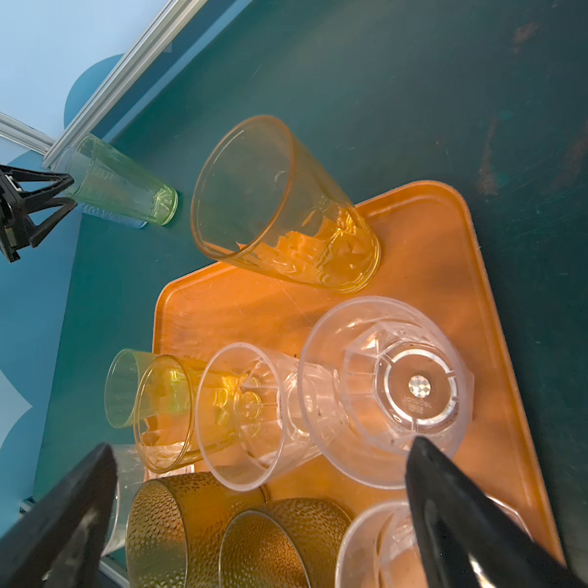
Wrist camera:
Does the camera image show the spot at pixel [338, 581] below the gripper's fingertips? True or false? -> true
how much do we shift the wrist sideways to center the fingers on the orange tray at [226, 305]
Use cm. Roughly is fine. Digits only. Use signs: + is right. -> -3
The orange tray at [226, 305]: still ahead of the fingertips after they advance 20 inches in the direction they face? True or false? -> false
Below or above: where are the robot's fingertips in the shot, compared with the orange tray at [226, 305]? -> below
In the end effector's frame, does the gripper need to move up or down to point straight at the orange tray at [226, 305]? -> down
